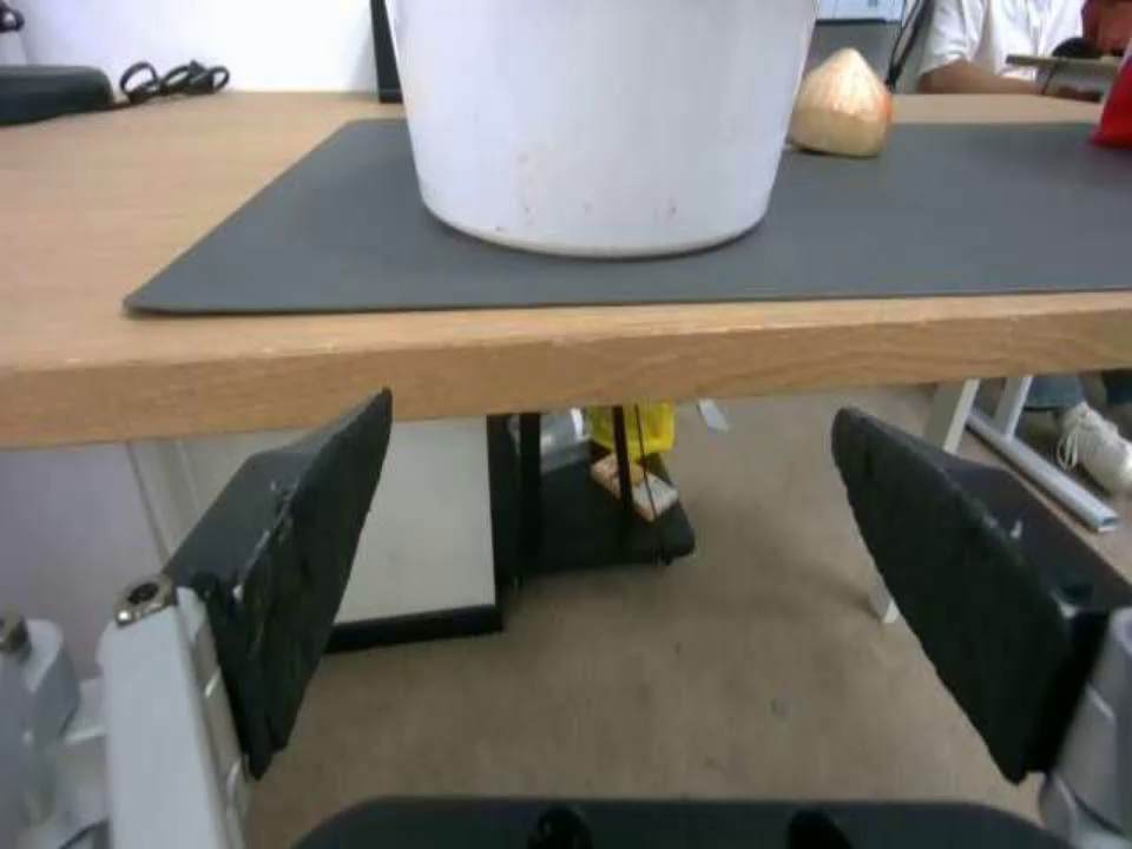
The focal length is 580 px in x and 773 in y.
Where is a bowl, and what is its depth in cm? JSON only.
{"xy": [600, 119], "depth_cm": 23.5}
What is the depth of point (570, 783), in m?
0.933
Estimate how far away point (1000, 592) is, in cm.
8.2
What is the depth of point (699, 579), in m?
1.257
